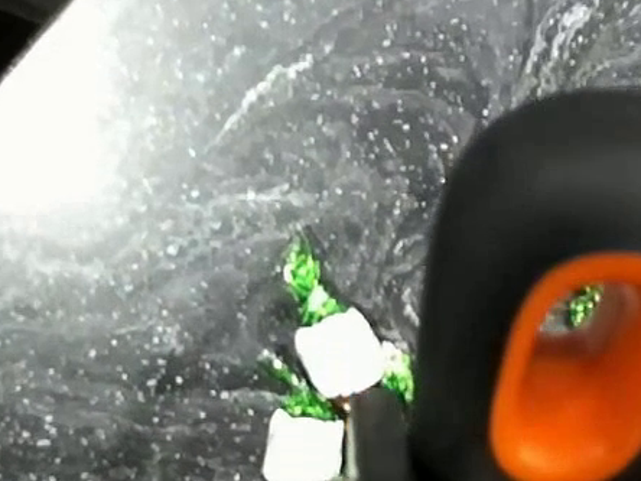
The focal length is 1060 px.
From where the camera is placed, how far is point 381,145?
0.297 metres

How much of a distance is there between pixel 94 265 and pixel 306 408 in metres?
0.072

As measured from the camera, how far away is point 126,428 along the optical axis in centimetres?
30.1

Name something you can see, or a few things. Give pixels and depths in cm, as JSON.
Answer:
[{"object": "brush handle", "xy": [592, 169], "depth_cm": 11.4}]

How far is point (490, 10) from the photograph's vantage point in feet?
0.968

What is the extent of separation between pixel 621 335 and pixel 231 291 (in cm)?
18.0

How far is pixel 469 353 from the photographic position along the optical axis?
12.8 centimetres

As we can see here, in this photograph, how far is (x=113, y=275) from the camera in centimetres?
29.8

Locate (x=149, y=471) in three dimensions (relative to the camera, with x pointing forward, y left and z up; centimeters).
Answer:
(30.2, 5.0, -6.7)

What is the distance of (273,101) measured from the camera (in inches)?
11.63

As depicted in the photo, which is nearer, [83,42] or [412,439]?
[412,439]

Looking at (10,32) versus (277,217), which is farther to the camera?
(10,32)

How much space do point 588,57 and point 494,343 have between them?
0.622 feet

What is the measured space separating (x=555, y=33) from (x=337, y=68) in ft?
0.197

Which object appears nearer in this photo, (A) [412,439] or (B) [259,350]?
(A) [412,439]

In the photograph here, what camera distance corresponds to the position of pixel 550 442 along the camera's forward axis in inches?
5.33

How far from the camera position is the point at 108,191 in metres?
0.297

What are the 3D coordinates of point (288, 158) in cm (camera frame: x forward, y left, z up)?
(29.6, 0.9, 2.2)
